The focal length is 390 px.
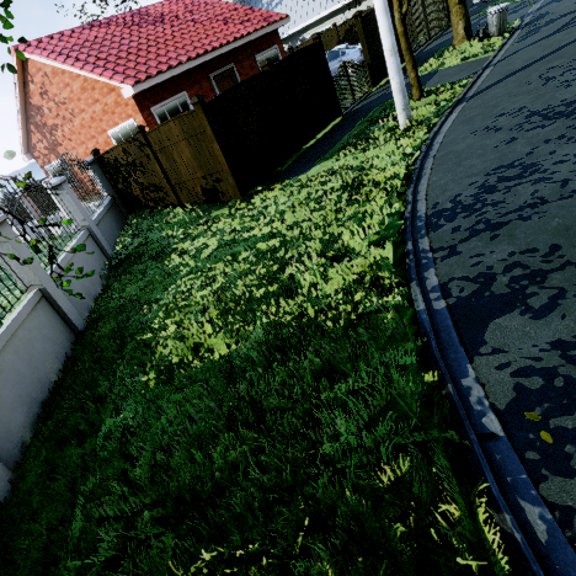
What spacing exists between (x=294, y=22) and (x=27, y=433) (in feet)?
102

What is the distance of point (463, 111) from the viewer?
9966 millimetres

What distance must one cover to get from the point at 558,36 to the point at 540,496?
13.9 m

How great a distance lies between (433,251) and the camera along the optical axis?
542cm

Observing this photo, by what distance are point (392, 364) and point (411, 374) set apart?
0.78 feet

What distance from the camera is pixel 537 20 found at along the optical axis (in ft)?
50.4

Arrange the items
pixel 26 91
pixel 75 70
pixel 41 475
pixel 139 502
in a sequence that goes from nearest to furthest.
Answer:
pixel 139 502 → pixel 41 475 → pixel 75 70 → pixel 26 91

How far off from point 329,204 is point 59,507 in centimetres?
643

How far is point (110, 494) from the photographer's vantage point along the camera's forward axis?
3613 millimetres

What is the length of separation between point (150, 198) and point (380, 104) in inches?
320

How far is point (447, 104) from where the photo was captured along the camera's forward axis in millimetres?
10988

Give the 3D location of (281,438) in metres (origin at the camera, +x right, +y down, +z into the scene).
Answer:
(-0.07, 1.32, 3.38)

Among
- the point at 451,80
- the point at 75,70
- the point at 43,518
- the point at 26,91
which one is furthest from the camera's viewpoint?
the point at 26,91

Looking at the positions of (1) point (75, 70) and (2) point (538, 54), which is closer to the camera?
(2) point (538, 54)

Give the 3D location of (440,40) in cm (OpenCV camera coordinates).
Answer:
(702, -1167, 2026)

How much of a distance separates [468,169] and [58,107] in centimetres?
1687

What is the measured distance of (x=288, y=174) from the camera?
442 inches

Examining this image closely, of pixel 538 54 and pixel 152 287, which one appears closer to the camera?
pixel 152 287

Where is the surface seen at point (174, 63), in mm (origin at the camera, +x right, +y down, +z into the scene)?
(-4287, -8259, 14677)

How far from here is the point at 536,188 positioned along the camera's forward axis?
5741 mm

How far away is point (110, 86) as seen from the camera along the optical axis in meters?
14.1

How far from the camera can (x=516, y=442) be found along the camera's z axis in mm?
2945

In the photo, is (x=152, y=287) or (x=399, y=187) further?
(x=152, y=287)
